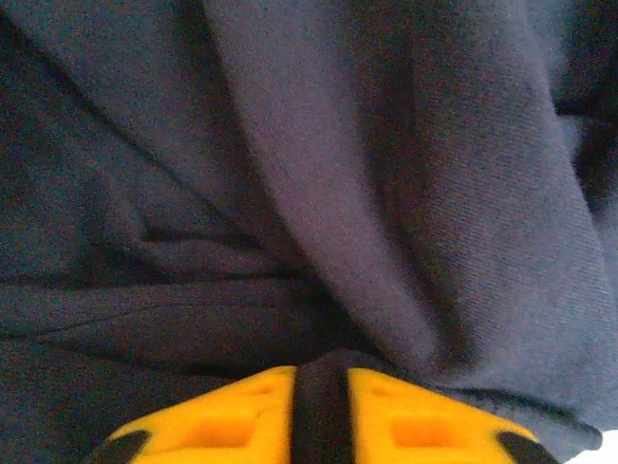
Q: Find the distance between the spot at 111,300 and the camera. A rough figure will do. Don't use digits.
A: one hundred five millimetres
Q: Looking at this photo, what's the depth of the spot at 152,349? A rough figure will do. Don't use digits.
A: one hundred five millimetres
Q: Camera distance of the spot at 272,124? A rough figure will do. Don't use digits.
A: ninety millimetres
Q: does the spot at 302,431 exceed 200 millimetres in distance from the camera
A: no
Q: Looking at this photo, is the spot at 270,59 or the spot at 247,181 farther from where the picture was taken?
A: the spot at 247,181
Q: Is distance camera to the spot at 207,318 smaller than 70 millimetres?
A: no
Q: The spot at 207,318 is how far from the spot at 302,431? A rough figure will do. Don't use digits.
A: forty millimetres
